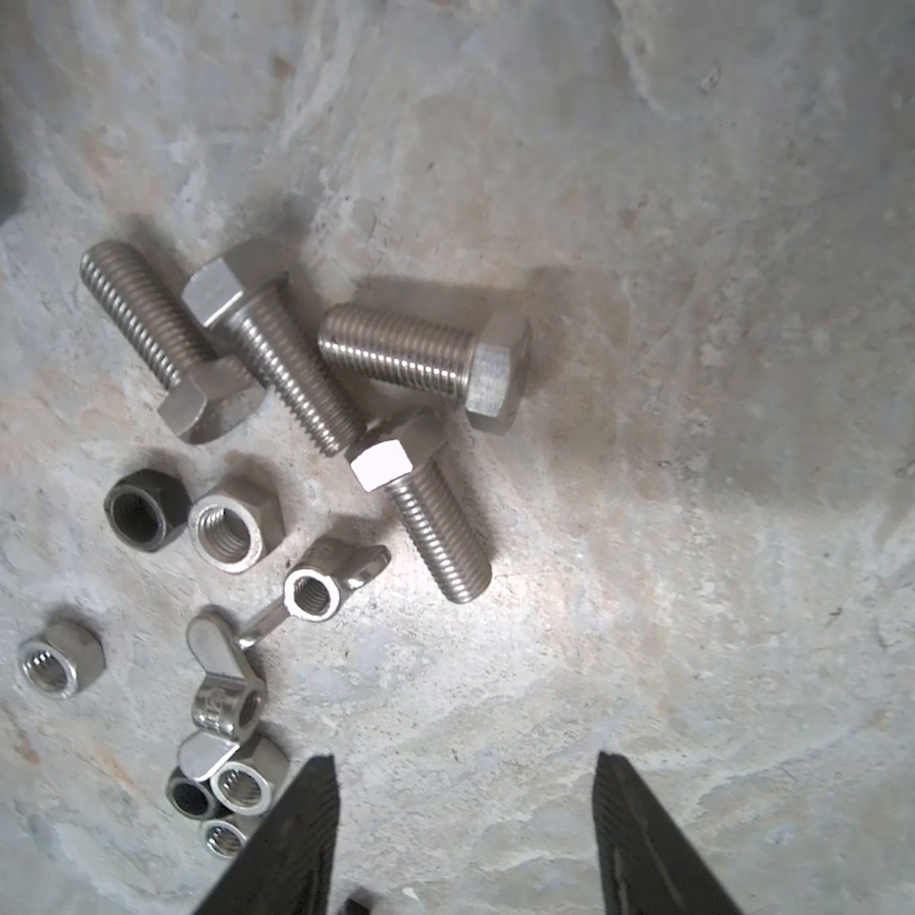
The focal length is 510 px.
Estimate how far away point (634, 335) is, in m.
0.125
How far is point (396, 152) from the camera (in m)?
0.121
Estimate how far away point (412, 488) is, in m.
0.131
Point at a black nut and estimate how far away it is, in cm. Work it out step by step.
Pixel: (146, 503)
Edge pixels: (116, 534), (180, 481)
Span in pixels = √((180 - 116)² + (534 - 481)²) = 83 px
True span ≈ 2.4 cm
Depth = focal length · true span / span in pixels = 510 · 2.4 / 83 = 14.7 cm
